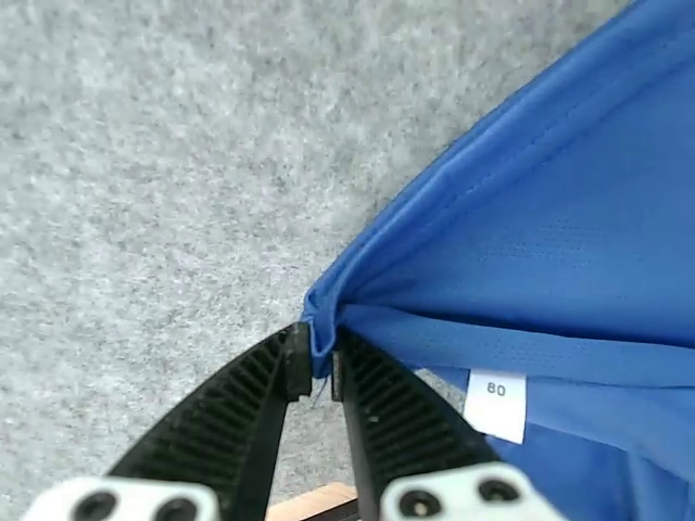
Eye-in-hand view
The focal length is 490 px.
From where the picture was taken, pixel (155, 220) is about 14.3 centimetres away.
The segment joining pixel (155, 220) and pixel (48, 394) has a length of 7.9 centimetres.
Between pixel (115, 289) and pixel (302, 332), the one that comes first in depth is pixel (302, 332).
